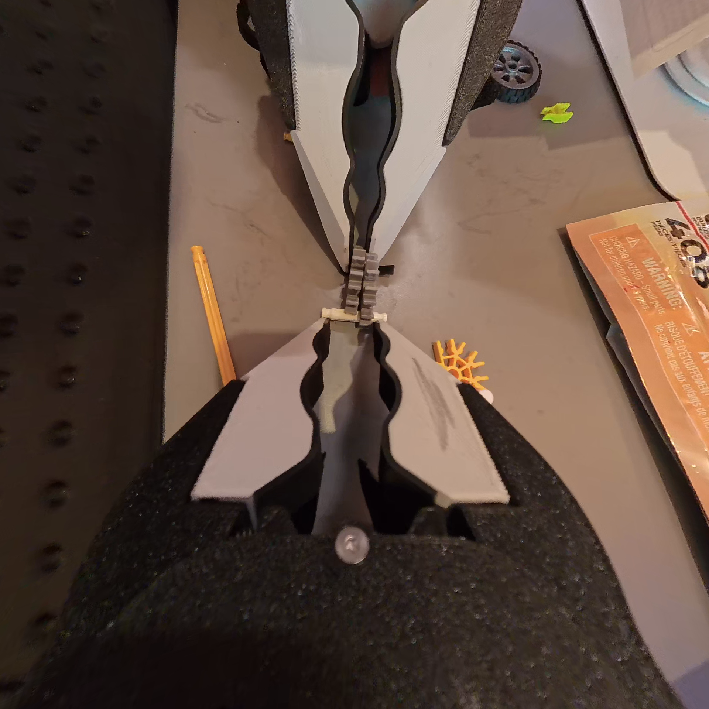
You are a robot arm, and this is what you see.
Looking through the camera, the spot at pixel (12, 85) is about 13.8 centimeters away.
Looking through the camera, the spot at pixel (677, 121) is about 21.3 centimeters away.
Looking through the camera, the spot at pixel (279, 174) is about 17.0 centimeters away.
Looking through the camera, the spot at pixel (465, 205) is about 18.1 centimeters away.
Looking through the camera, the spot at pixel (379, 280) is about 16.5 centimeters away.
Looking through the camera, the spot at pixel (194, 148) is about 16.7 centimeters away.
